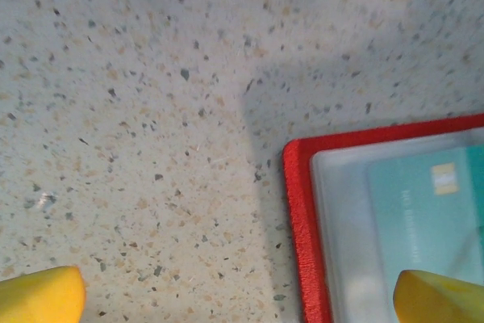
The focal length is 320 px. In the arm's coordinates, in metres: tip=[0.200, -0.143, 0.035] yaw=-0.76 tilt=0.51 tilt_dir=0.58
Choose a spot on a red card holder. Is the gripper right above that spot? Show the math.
Red card holder: pixel (297, 153)
Going straight down, the gripper lands at: (229, 262)
Offset right in the image ≈ 0.026 m
Offset up in the image ≈ 0.041 m
Image right, in the arm's axes = (cos(yaw), sin(yaw)) = (cos(-0.76), sin(-0.76)) = (0.725, -0.689)
Image up, in the arm's axes = (-sin(yaw), cos(yaw)) = (0.689, 0.725)
Move = offset right × image right + offset up × image up = 0.026 × (0.725, -0.689) + 0.041 × (0.689, 0.725) = (0.047, 0.012) m
New position = tip + move = (0.200, -0.143) + (0.047, 0.012) = (0.247, -0.131) m
Distance to move = √(0.047² + 0.012²) = 0.049 m
Lined up (within 0.02 m)? 0.049 ≥ 0.02, so no
